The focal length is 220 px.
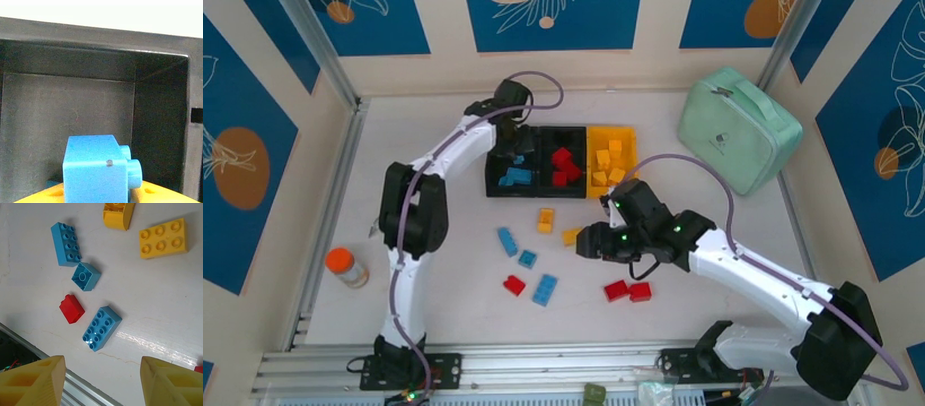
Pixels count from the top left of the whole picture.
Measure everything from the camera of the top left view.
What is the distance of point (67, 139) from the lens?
0.526 ft

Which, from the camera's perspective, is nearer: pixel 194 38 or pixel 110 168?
pixel 110 168

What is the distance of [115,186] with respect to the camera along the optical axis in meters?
0.068

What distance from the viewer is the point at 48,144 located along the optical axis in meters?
0.158

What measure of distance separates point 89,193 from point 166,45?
0.067 metres

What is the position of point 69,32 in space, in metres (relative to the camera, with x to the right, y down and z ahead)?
(-0.013, -0.028, 0.089)

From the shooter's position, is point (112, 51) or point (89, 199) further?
point (112, 51)

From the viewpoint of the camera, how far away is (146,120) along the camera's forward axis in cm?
14.2

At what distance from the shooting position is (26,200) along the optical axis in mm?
72

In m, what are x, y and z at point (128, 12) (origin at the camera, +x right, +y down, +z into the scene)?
(0.021, -0.069, 0.172)

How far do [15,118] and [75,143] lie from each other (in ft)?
0.283

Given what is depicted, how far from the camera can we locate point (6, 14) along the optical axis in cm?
15.9

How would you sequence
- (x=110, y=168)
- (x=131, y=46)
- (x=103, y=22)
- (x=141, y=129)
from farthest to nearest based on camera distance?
(x=103, y=22)
(x=141, y=129)
(x=131, y=46)
(x=110, y=168)

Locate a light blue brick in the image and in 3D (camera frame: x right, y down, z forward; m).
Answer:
[93,184], at (-0.002, 0.026, 0.067)

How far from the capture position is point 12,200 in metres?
0.154

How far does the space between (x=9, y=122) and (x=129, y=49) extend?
0.351ft

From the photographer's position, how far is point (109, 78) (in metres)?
0.161
